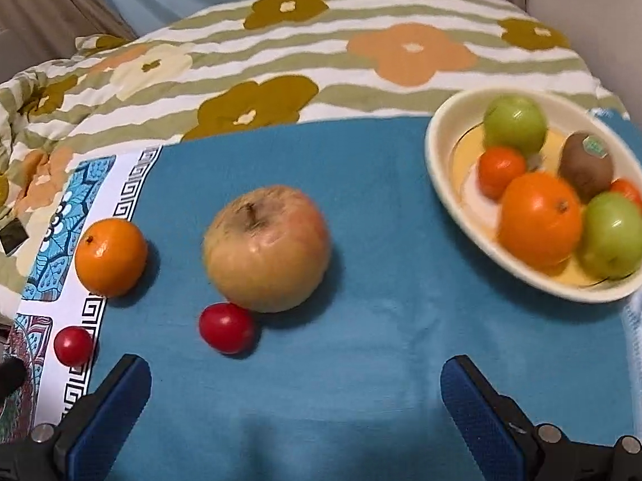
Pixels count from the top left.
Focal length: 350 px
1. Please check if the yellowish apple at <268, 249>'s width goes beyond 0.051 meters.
Yes
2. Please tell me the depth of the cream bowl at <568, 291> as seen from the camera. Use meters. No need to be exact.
Roughly 0.14 meters
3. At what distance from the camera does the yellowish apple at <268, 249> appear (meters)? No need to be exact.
Roughly 0.17 meters
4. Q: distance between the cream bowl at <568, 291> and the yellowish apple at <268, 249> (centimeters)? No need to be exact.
Roughly 17 centimeters
